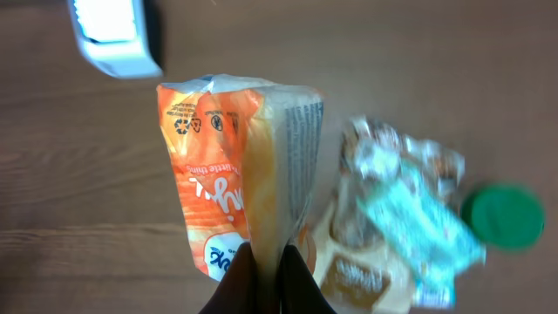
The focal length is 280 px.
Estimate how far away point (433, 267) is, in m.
0.282
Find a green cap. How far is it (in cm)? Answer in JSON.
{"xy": [502, 212], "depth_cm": 27.6}
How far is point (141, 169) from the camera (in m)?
0.424
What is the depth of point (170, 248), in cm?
40.7
